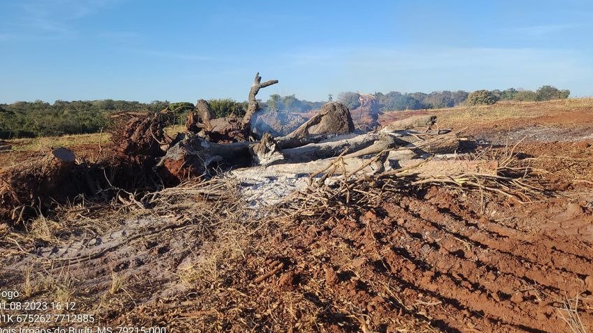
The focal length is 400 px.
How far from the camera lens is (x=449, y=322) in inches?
101

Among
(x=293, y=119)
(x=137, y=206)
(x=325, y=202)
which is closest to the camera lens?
(x=325, y=202)

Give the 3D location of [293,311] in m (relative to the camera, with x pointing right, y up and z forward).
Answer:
(-0.02, -1.01, 2.75)

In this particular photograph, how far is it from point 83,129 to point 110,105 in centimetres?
1767

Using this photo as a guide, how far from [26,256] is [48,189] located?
3.93ft

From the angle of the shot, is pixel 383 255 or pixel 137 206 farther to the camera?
pixel 137 206

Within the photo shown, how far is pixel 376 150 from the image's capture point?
5.55m

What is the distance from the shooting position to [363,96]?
23.4m

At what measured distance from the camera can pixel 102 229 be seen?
457cm

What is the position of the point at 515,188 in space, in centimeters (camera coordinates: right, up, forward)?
(236, -24, 427)

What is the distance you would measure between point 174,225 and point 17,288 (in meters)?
1.53

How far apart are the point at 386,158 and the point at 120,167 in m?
3.73

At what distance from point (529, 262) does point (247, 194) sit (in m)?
3.07

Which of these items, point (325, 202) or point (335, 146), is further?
point (335, 146)

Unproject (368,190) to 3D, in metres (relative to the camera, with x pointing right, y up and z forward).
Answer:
(0.82, -0.28, 4.54)

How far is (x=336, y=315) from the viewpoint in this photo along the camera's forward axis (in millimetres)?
2717

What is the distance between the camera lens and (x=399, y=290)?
9.66 ft

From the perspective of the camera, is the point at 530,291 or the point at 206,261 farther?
the point at 206,261

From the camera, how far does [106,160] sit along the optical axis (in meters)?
5.66

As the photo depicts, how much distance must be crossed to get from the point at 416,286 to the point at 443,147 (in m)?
3.44

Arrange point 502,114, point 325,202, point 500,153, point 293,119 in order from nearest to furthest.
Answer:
1. point 325,202
2. point 500,153
3. point 293,119
4. point 502,114

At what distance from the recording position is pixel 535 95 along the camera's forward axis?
3167 cm

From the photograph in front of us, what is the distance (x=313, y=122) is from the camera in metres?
8.42
